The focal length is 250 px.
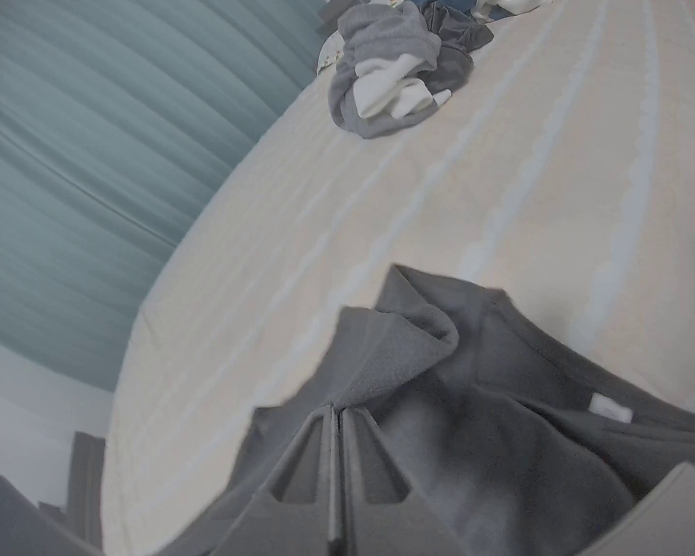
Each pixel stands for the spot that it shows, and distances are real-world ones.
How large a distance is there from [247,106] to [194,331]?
1.246 metres

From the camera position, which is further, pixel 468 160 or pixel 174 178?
pixel 174 178

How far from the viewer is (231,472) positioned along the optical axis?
6.81 inches

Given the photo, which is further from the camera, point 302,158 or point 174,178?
point 174,178

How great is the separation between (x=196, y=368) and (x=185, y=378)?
0.041 meters

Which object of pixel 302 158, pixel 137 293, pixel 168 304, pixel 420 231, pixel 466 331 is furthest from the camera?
pixel 137 293

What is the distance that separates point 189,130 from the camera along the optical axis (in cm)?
101.4

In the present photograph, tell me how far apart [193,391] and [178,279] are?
51.5 cm

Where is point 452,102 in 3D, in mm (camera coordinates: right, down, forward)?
(126, -205, 245)

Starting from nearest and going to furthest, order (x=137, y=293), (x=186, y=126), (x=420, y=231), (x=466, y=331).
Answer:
(x=466, y=331), (x=420, y=231), (x=186, y=126), (x=137, y=293)

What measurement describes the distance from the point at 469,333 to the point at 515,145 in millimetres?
161

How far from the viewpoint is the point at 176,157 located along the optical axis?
3.431 feet

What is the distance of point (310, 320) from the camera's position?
21.9 cm

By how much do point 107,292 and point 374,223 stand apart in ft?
6.001

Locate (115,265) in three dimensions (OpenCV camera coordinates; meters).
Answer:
(-1.384, -0.078, 1.132)

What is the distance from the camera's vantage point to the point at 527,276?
0.126 m

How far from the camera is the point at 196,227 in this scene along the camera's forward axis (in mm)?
913

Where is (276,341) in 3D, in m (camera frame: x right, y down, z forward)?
(-0.070, 0.062, 0.235)

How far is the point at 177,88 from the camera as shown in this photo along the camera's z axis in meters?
0.875

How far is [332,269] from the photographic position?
9.21 inches

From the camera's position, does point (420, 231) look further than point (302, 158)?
No

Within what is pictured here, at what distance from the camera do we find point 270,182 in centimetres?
50.1

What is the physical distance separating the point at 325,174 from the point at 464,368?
1.026 feet
